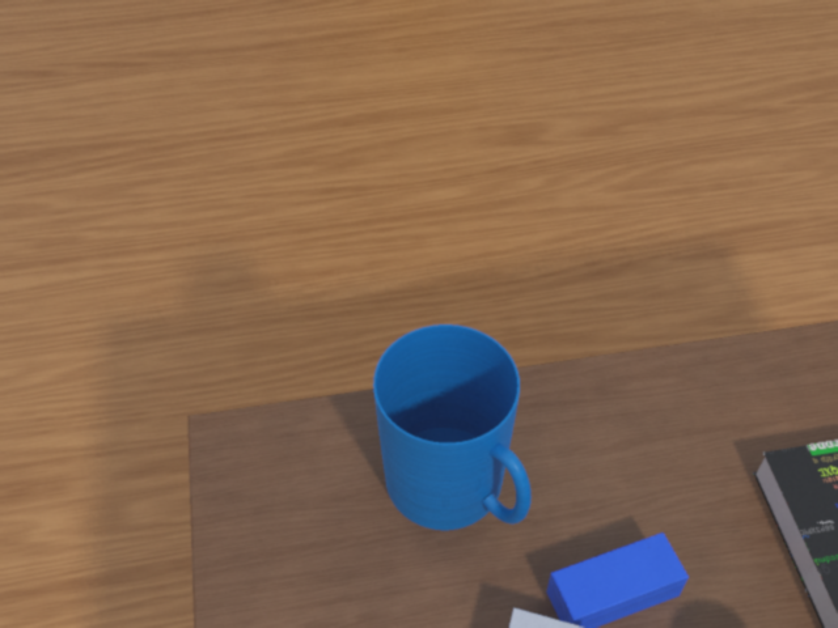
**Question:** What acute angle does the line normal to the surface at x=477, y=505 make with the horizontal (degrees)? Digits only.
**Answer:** 3

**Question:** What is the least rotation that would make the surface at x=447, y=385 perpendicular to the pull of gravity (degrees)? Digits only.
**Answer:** 88

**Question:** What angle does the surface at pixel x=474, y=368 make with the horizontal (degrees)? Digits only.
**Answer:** 88

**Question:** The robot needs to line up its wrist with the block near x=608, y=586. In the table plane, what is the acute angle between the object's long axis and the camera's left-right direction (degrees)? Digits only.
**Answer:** 20

